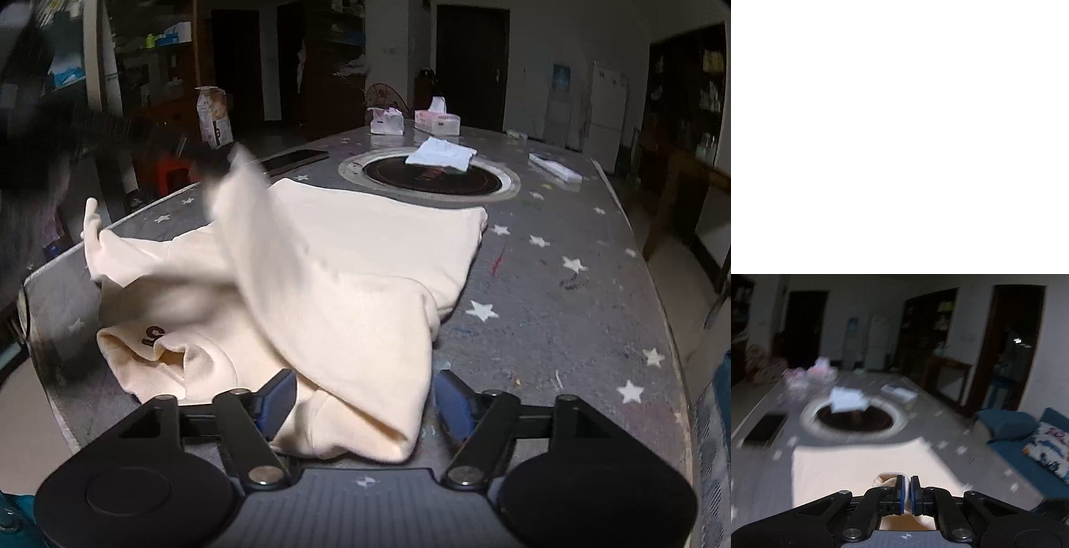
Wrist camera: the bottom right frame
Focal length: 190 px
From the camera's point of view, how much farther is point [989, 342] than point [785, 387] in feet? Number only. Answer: 5.1
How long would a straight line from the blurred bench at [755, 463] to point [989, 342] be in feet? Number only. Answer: 8.8
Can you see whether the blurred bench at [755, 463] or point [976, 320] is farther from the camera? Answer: point [976, 320]
